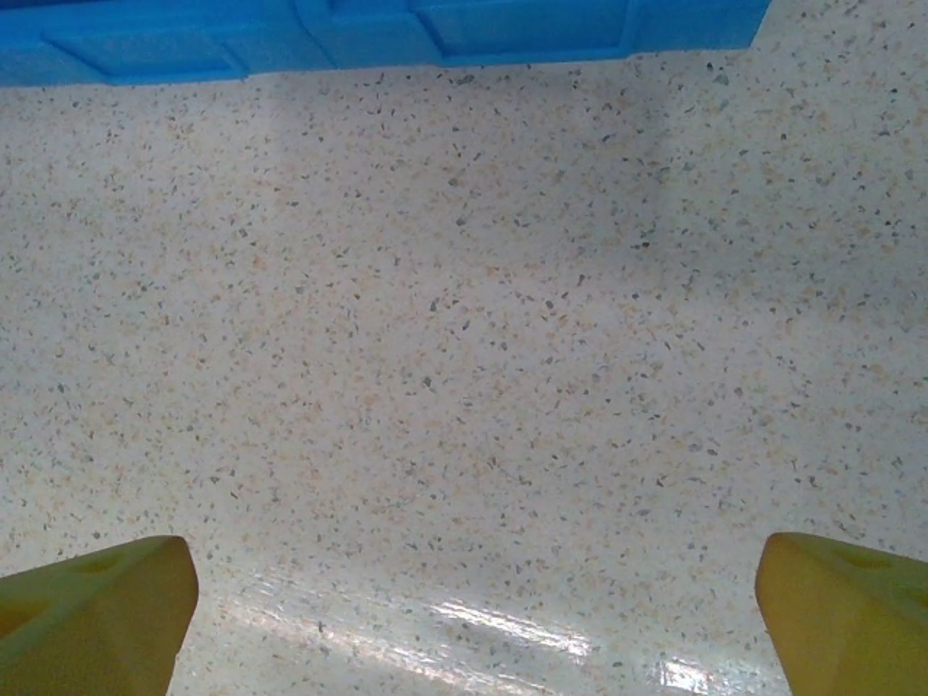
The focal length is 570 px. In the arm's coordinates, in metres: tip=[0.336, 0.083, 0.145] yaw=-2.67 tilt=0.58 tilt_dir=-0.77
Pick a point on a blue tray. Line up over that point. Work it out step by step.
Blue tray: at (113, 42)
Where the gripper would land: (543, 469)
Gap right in the picture ≈ -0.156 m
Gap up in the picture ≈ 0.167 m
Picture right, in the arm's axes = (cos(yaw), sin(yaw)) = (cos(-2.67), sin(-2.67)) = (-0.891, -0.454)
Picture up, in the arm's axes = (-sin(yaw), cos(yaw)) = (0.454, -0.891)
Move = gap right × picture right + gap up × picture up = -0.156 × (-0.891, -0.454) + 0.167 × (0.454, -0.891) = (0.215, -0.078) m
Target = tip + move = (0.336, 0.083) + (0.215, -0.078) = (0.551, 0.005) m
Length of the move = √(0.215² + (-0.078)²) = 0.229 m
Already lined up (within 0.02 m)? 0.229 ≥ 0.02, so no
